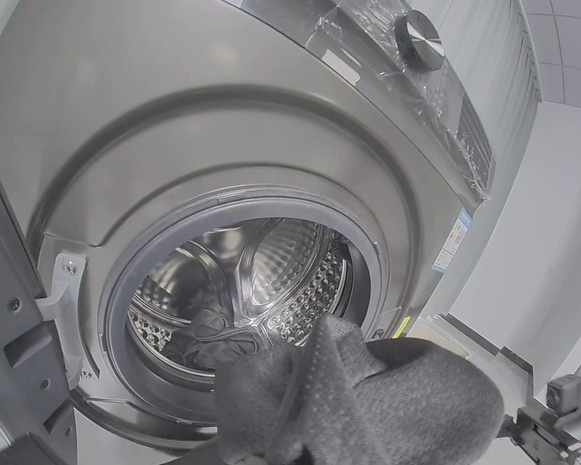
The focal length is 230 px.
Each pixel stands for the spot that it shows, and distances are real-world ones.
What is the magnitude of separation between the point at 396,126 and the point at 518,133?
2507 millimetres

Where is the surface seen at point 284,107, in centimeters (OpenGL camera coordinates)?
(-0.7, 8.9, -15.4)

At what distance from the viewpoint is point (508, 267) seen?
1589 mm

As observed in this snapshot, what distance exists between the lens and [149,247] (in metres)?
0.149

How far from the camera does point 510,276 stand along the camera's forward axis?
155.4 cm

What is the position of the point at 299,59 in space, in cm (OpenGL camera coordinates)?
(0.1, 11.7, -13.5)

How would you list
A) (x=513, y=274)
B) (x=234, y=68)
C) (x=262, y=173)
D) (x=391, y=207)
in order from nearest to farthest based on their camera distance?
(x=234, y=68), (x=262, y=173), (x=391, y=207), (x=513, y=274)

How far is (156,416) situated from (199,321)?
0.298 m

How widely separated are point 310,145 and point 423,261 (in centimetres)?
23.9

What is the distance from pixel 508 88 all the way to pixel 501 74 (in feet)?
0.704

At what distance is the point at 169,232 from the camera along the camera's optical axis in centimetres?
15.2

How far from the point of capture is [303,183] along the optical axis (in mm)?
188

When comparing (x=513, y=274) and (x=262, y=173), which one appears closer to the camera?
(x=262, y=173)

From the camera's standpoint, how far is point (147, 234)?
14.7 centimetres

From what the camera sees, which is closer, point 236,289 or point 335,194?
point 335,194

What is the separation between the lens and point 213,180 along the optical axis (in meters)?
0.159

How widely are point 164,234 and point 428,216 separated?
0.924ft

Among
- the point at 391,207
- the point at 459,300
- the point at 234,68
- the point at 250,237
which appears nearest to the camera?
the point at 234,68

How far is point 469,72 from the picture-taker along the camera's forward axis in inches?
34.00

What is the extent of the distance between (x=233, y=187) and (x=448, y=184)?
10.20 inches

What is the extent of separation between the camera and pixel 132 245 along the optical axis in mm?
145

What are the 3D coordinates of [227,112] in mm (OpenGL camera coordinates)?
(-44, 80, -145)

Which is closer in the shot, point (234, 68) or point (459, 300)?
point (234, 68)
